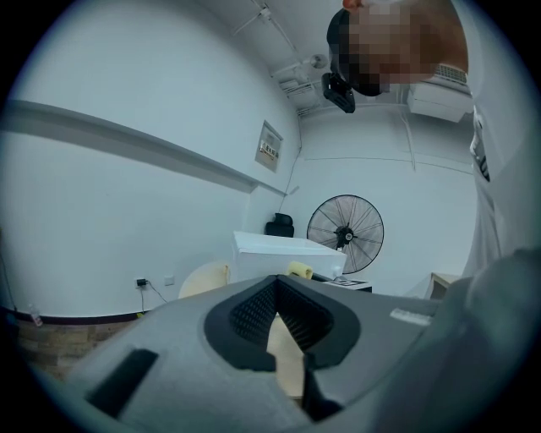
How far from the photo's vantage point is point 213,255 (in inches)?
48.69

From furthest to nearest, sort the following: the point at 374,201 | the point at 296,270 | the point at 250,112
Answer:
the point at 374,201 → the point at 250,112 → the point at 296,270

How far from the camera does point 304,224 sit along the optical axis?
191.4 cm

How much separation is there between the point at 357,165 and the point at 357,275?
150.4cm

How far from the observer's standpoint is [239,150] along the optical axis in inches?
45.02

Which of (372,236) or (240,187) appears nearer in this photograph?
(372,236)

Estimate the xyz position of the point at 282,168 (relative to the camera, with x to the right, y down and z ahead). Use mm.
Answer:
(140, -668, 1791)

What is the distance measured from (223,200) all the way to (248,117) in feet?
2.994

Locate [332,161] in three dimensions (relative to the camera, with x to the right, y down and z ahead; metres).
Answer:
(0.891, -0.802, 1.728)

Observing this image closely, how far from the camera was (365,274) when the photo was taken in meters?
1.362

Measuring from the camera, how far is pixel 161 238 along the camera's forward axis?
2.679 feet

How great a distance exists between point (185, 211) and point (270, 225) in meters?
1.008

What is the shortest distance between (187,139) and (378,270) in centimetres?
239.4

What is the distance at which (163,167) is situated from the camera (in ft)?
2.480

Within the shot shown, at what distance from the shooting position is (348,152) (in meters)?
1.598

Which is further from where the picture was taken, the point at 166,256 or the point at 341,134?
the point at 341,134

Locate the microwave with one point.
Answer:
[283, 254]

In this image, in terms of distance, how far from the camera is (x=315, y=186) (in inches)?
73.17
